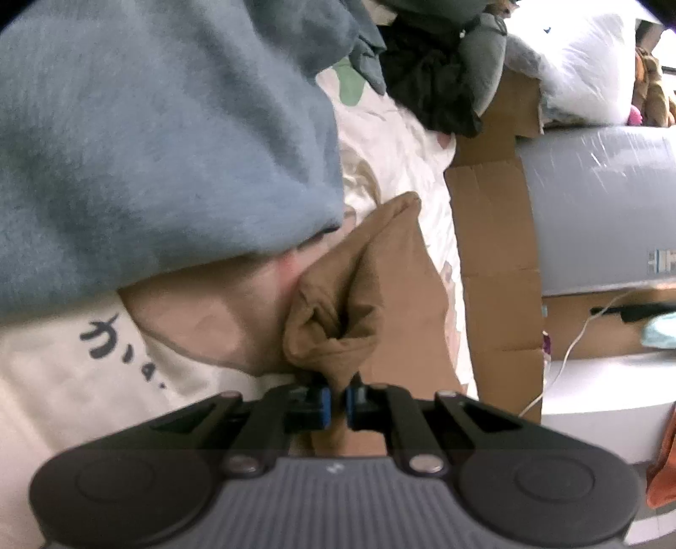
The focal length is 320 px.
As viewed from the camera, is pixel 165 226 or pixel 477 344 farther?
pixel 477 344

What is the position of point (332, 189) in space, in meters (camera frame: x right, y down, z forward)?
(-0.002, -0.075, 0.205)

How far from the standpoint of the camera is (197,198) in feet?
0.301

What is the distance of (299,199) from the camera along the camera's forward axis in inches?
6.06

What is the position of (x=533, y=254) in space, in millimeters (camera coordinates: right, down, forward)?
(501, -114, 675)

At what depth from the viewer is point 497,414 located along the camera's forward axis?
0.079 m

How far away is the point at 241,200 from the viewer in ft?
0.365

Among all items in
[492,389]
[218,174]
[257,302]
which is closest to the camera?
[218,174]

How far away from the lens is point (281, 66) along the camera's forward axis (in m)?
0.165

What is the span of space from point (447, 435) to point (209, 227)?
0.099 metres

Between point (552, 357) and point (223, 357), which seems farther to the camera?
point (552, 357)

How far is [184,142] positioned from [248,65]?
53 millimetres

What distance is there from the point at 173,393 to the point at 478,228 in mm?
793

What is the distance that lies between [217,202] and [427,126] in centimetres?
45.0

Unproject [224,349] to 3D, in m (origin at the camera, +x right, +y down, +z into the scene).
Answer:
(-0.053, 0.024, 0.141)

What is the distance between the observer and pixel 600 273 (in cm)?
62.3

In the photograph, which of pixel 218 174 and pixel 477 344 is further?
pixel 477 344

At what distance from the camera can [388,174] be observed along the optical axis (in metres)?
0.320

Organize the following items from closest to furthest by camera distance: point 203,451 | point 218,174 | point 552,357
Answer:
point 203,451 < point 218,174 < point 552,357

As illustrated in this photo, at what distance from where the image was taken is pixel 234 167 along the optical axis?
0.376 feet

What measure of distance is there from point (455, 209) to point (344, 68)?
57.9 centimetres

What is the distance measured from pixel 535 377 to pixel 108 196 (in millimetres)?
900

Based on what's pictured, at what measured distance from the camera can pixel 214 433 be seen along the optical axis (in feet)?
0.237
